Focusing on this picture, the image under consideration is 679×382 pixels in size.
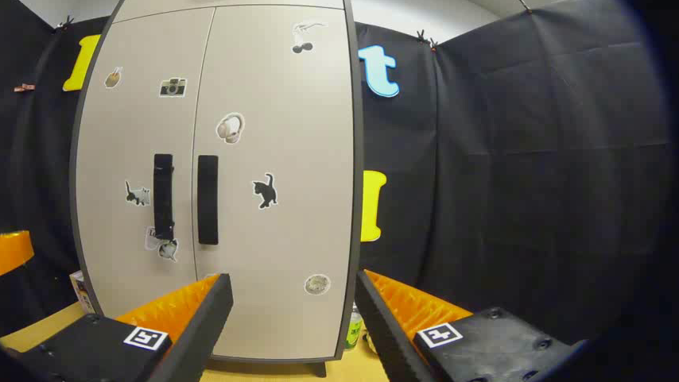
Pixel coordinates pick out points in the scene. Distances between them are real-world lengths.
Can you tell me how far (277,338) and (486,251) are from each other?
80.5 centimetres

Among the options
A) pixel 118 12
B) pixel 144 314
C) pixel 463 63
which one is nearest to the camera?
pixel 144 314

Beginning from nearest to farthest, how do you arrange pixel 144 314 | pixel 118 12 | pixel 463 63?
pixel 144 314 → pixel 118 12 → pixel 463 63

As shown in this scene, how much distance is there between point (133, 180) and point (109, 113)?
0.154m

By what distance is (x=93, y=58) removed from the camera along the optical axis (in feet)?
0.844

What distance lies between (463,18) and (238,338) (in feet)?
7.932

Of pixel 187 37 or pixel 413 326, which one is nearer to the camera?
pixel 413 326

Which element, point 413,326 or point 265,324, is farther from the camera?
point 265,324

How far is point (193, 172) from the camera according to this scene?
1.118 feet

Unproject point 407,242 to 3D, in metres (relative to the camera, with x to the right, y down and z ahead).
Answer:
(0.293, 0.250, 1.039)

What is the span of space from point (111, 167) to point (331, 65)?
17.07 inches

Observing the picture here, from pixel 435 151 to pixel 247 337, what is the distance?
1004 millimetres

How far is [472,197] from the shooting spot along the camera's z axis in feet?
3.030

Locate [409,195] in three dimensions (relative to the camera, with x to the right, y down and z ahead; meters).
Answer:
(0.286, 0.027, 1.018)

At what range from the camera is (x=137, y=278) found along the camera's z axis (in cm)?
33.4

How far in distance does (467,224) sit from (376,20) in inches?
47.44

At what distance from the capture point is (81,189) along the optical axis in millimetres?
287

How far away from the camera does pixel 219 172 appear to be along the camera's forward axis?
0.352 m

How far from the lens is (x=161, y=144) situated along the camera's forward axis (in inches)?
12.70

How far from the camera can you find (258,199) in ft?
1.215

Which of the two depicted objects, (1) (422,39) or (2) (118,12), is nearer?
(2) (118,12)

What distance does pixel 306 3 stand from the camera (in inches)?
14.19

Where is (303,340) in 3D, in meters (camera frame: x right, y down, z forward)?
(-0.053, 0.343, 0.427)
